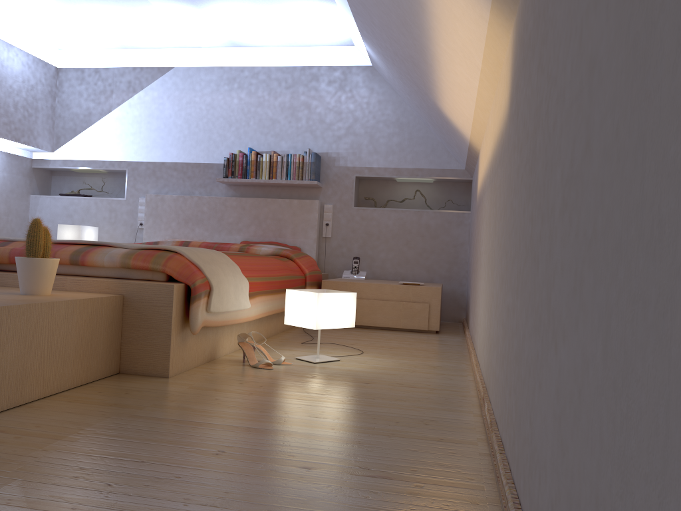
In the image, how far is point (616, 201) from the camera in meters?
0.57

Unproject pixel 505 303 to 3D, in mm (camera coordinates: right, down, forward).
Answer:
(451, 132, 1615)

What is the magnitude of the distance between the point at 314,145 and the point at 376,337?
219cm

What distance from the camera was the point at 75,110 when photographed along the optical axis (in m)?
5.72

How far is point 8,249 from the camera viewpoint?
8.17 ft

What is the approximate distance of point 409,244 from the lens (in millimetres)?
5112

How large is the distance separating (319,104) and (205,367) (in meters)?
3.35

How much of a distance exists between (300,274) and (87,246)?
171 centimetres

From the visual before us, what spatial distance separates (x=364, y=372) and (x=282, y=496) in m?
1.40

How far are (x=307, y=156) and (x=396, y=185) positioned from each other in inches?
35.6

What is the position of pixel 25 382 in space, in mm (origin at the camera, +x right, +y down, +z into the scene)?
(-952, 383, 1783)

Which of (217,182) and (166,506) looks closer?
(166,506)

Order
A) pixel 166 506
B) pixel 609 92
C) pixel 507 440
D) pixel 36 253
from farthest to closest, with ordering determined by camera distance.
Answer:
pixel 36 253, pixel 507 440, pixel 166 506, pixel 609 92

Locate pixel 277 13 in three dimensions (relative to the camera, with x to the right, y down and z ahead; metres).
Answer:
(-0.49, -1.89, 4.62)

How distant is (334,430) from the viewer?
169cm

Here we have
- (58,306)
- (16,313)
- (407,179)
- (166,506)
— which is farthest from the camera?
(407,179)

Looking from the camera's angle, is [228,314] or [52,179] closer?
[228,314]

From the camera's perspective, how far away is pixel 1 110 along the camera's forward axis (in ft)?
16.7

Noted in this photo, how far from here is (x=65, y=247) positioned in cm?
251

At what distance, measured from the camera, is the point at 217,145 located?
5450 millimetres

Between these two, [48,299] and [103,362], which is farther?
[103,362]

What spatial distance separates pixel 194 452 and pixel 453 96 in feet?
8.20

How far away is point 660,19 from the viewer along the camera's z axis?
0.47 m
